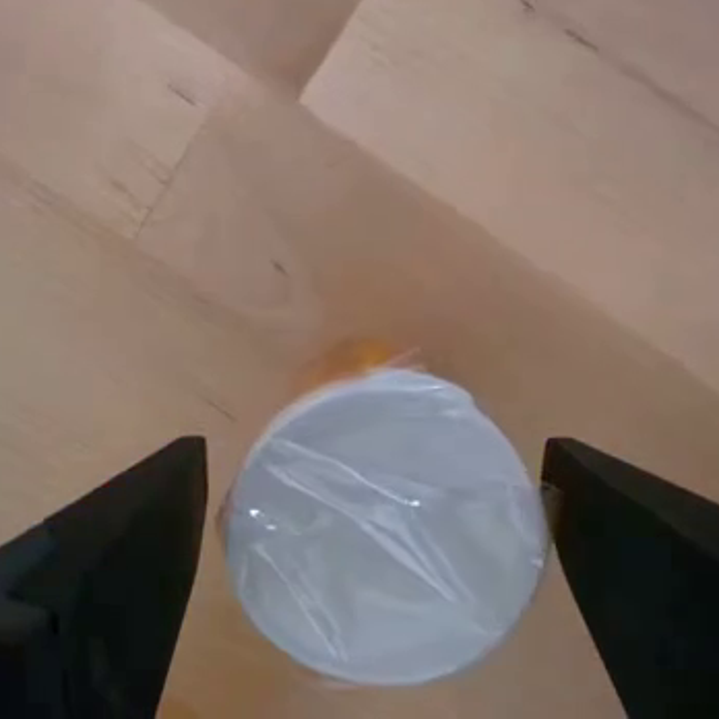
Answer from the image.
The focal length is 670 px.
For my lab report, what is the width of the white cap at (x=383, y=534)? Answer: 0.044 m
